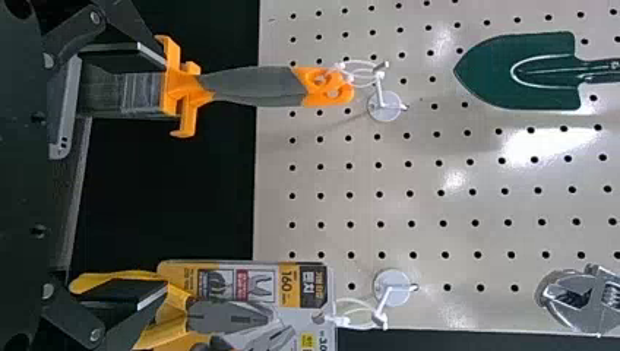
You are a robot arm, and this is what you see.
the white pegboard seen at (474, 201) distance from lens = 297 millimetres
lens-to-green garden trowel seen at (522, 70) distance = 242 millimetres
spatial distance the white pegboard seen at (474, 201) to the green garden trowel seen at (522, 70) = 119 millimetres
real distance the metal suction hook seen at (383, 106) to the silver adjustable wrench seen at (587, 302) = 216 millimetres
